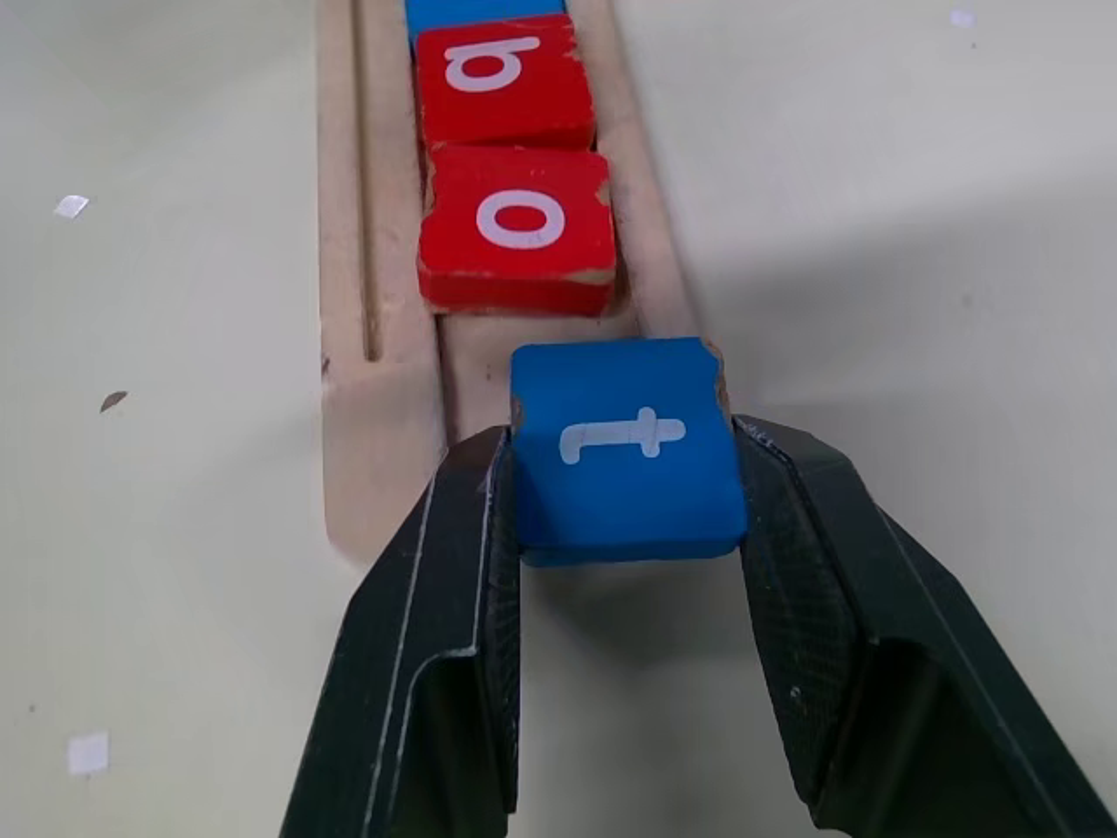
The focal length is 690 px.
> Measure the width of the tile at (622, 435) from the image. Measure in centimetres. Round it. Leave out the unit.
3
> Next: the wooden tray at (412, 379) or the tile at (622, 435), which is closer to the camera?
tile
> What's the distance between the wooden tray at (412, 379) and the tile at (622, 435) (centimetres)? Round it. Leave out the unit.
4
